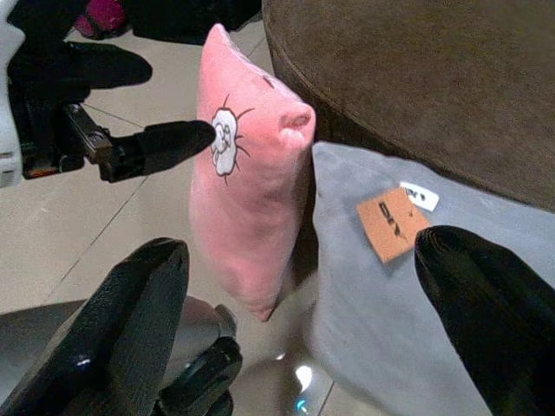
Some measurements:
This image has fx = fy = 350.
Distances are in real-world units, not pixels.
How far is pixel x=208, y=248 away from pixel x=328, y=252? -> 281 millimetres.
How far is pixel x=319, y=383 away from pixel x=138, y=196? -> 552 millimetres.
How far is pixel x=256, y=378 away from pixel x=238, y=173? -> 358 millimetres.
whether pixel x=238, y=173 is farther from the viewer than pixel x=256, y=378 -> No.
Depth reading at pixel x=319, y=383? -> 557 millimetres.
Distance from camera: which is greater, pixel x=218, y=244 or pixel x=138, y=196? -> Pixel x=138, y=196.
